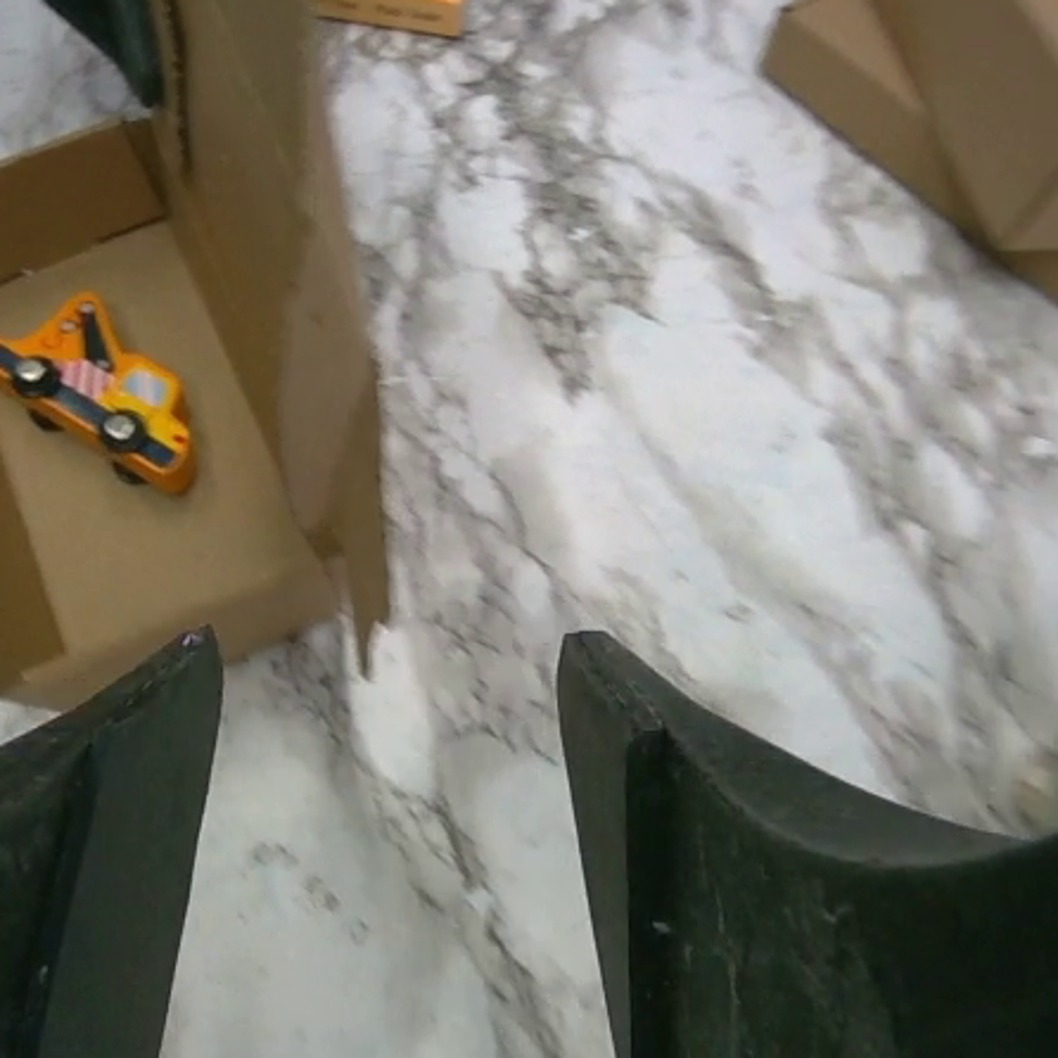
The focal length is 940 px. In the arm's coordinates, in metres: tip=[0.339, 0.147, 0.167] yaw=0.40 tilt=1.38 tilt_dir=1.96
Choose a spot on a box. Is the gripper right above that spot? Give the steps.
Box: pixel (51, 598)
Spot straight below the gripper: (380, 838)
Gap right in the image ≈ -0.113 m
Gap up in the image ≈ 0.078 m
Image right, in the arm's axes = (cos(yaw), sin(yaw)) = (cos(0.40), sin(0.40)) = (0.921, 0.389)
Image up, in the arm's axes = (-sin(yaw), cos(yaw)) = (-0.389, 0.921)
Move = gap right * image right + gap up * image up = -0.113 * (0.921, 0.389) + 0.078 * (-0.389, 0.921) = (-0.134, 0.028) m
New position = tip + move = (0.339, 0.147) + (-0.134, 0.028) = (0.205, 0.175) m
Distance to move = sqrt((-0.134)^2 + 0.028^2) = 0.137 m
Lined up (within 0.02 m)? 0.137 >= 0.02, so no
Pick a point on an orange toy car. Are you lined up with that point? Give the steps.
Orange toy car: pixel (72, 373)
Spot straight below the gripper: (380, 838)
Gap right in the image ≈ -0.111 m
Gap up in the image ≈ 0.153 m
Image right, in the arm's axes = (cos(yaw), sin(yaw)) = (cos(0.40), sin(0.40)) = (0.921, 0.389)
Image up, in the arm's axes = (-sin(yaw), cos(yaw)) = (-0.389, 0.921)
Move = gap right * image right + gap up * image up = -0.111 * (0.921, 0.389) + 0.153 * (-0.389, 0.921) = (-0.162, 0.098) m
New position = tip + move = (0.339, 0.147) + (-0.162, 0.098) = (0.177, 0.245) m
Distance to move = sqrt((-0.162)^2 + 0.098^2) = 0.189 m
Lined up (within 0.02 m)? 0.189 >= 0.02, so no
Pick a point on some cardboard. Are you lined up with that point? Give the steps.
Cardboard: pixel (1047, 65)
Spot straight below the gripper: (380, 838)
Gap right in the image ≈ 0.239 m
Gap up in the image ≈ 0.254 m
Image right, in the arm's axes = (cos(yaw), sin(yaw)) = (cos(0.40), sin(0.40)) = (0.921, 0.389)
Image up, in the arm's axes = (-sin(yaw), cos(yaw)) = (-0.389, 0.921)
Move = gap right * image right + gap up * image up = 0.239 * (0.921, 0.389) + 0.254 * (-0.389, 0.921) = (0.121, 0.327) m
New position = tip + move = (0.339, 0.147) + (0.121, 0.327) = (0.460, 0.474) m
Distance to move = sqrt(0.121^2 + 0.327^2) = 0.349 m
Lined up (within 0.02 m)? 0.349 >= 0.02, so no
